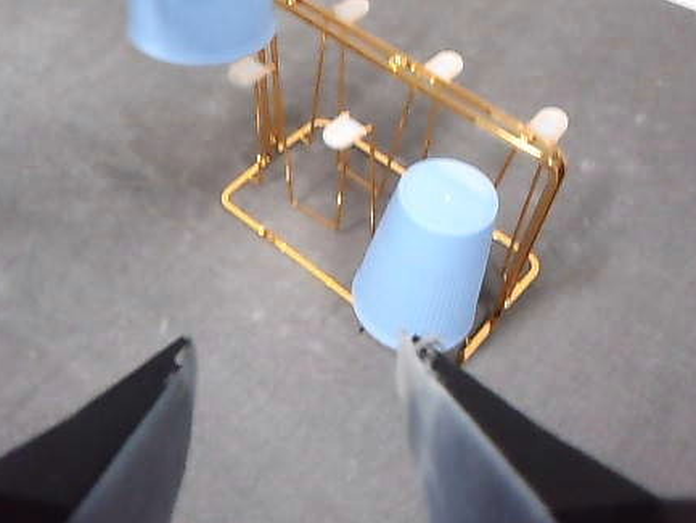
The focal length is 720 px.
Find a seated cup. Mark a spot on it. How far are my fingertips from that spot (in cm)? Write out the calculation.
Where the fingertips would meet: pixel (317, 388), depth ≈ 12.3 cm
Seated cup: pixel (428, 258), depth ≈ 40.3 cm
Forward = object depth − fingertip depth = 40.3 − 12.3 = 28.0 cm
Right of the fingertips ≈ 6.4 cm
Down from the fingertips ≈ -0.5 cm
Distance = √(forward² + right² + down²) = √(28.0² + 6.4² + (-0.5)²) = 28.7 cm
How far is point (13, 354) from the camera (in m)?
0.489
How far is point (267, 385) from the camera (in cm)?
48.4
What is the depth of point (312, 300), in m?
0.526
